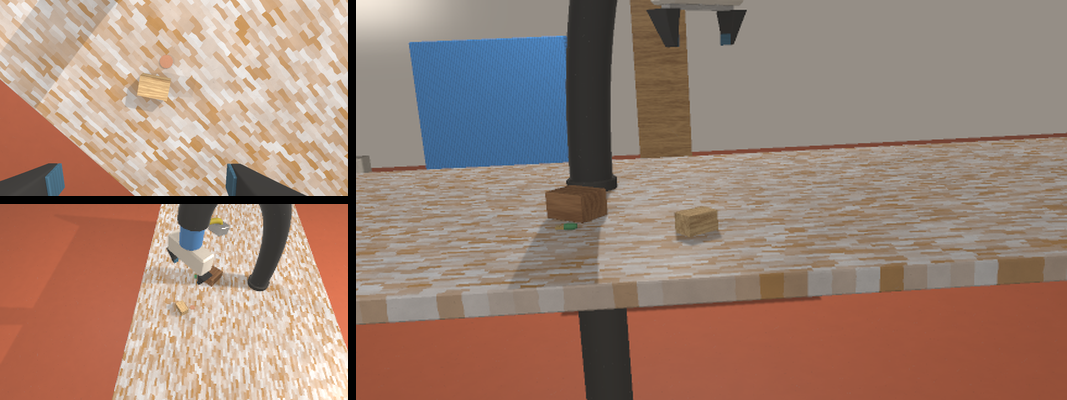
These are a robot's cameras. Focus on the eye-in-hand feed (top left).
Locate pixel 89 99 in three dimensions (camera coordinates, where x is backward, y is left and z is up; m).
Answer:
(-0.378, 0.149, -0.002)

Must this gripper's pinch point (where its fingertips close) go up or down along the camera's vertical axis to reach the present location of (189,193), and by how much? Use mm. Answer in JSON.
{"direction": "down", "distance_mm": 141}

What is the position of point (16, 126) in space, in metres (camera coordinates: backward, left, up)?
(-1.081, 0.792, -0.147)

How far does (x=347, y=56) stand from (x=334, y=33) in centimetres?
4.5

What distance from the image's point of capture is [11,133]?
109.1 centimetres

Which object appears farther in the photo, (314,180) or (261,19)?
(314,180)

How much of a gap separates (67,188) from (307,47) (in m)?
1.282

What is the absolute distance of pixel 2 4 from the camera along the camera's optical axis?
34.0 cm

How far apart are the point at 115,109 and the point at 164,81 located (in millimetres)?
109

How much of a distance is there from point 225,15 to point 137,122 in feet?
0.764

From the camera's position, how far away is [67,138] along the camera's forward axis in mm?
1094

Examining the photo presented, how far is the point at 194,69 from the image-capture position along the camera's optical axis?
0.361 metres

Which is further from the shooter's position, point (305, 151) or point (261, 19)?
point (305, 151)

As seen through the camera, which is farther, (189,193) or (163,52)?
(189,193)

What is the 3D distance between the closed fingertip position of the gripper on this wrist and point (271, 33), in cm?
31.4

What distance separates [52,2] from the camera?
338mm

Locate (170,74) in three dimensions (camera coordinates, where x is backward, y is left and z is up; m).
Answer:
(-0.364, 0.007, 0.040)

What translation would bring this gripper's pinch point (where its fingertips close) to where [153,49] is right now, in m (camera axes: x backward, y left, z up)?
(-0.222, 0.016, 0.128)

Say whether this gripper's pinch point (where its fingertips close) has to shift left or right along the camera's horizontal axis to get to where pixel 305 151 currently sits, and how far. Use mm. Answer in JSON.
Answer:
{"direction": "right", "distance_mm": 262}

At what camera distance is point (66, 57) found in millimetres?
360

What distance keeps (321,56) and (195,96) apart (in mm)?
217

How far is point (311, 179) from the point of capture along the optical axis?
41.3 centimetres

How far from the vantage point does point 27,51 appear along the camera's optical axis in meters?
0.358

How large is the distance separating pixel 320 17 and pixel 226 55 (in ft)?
0.507

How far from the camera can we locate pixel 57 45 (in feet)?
1.163
